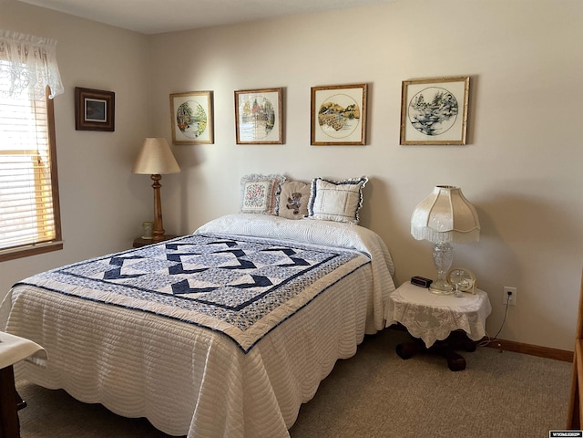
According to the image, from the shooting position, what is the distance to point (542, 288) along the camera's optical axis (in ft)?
9.18

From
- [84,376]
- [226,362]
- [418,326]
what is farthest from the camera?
[418,326]

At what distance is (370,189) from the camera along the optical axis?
10.6 feet

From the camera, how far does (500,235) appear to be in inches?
113

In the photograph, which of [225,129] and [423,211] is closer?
[423,211]

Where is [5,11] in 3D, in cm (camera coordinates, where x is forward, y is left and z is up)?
(291, 185, 134)

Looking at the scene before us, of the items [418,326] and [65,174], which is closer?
[418,326]

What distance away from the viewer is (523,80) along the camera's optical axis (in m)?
2.70

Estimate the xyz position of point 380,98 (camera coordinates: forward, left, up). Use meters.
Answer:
(3.12, -0.62, 0.84)

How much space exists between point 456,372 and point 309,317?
43.6 inches

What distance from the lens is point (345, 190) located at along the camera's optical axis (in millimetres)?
3170

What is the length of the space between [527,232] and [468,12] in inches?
55.6

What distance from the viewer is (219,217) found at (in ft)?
12.7

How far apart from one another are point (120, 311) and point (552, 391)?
2.26m

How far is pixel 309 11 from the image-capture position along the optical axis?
323 centimetres

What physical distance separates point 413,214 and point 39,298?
2.12m

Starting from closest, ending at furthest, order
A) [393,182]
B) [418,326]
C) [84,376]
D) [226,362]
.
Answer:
[226,362], [84,376], [418,326], [393,182]

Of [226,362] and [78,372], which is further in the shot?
[78,372]

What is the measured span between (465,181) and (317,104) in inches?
46.8

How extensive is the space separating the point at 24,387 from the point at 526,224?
3.06m

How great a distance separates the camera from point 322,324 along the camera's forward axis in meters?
2.24

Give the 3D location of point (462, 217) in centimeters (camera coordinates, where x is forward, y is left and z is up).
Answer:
(260, -99, 1)

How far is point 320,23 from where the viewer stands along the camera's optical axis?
3250 mm
